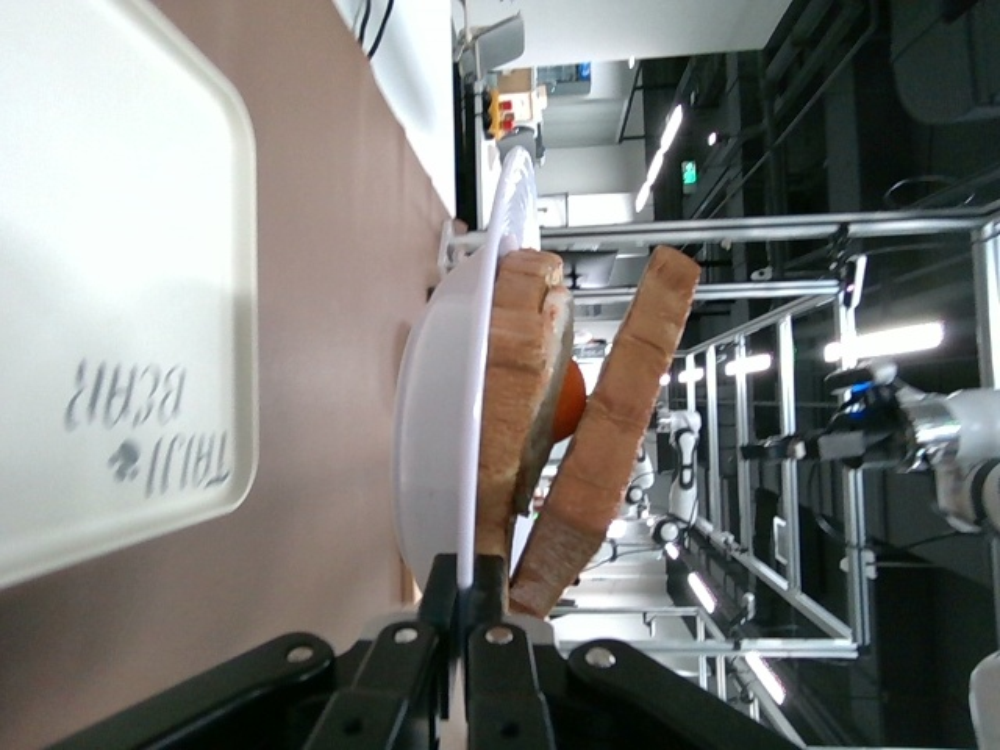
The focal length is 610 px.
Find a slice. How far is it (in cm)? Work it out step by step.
Location: (591, 480)
Edges: (579, 424), (638, 449)
Apparent span = sqrt((638 - 579)^2 + (449 - 424)^2) = 64 px
Real span: about 1.8 cm
Distance from the camera = focal length * real span / apparent span = 610 * 1.8 / 64 = 17.2 cm
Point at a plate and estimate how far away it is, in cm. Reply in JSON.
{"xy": [439, 394], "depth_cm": 15.4}
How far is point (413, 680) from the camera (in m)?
0.101
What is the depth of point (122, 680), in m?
0.288
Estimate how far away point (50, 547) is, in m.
0.245
